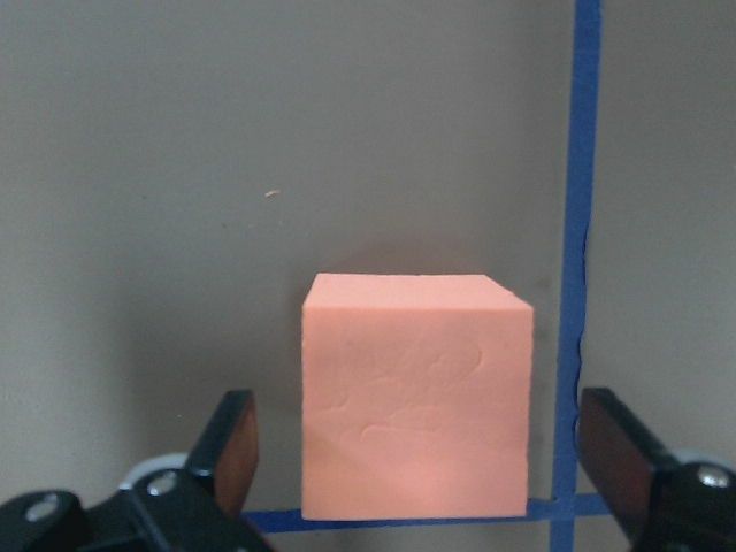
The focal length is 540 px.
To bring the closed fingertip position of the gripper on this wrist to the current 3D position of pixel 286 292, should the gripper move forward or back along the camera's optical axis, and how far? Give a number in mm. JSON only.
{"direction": "forward", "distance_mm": 41}

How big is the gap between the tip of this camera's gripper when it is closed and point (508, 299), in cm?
4.3

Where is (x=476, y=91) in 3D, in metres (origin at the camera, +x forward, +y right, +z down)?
(0.192, 0.035, -0.065)

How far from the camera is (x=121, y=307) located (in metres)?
0.198

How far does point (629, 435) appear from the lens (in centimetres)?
11.8

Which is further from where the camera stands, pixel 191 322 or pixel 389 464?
pixel 191 322

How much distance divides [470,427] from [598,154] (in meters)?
0.114

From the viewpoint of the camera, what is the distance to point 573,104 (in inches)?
7.63

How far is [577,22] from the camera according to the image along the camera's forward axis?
0.622 ft

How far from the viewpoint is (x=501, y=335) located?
144mm

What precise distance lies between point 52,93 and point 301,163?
0.089 m

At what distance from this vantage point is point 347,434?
14.5cm

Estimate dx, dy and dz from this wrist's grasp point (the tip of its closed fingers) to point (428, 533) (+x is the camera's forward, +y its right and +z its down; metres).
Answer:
(0.059, 0.009, 0.067)

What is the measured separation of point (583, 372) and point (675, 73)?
0.116 m

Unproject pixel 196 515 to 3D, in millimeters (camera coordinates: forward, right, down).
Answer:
(91, -31, 41)

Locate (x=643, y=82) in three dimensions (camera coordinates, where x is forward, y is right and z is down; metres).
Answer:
(0.194, 0.096, -0.069)

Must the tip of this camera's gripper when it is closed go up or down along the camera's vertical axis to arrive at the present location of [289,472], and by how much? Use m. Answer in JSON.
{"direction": "down", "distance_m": 0.039}

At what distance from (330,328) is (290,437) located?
86 millimetres

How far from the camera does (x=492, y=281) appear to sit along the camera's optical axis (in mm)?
199

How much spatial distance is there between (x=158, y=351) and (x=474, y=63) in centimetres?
15.6

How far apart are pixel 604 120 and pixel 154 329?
182 mm

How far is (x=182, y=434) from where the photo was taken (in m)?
0.207

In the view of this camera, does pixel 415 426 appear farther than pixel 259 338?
No

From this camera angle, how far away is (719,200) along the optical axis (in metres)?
0.202
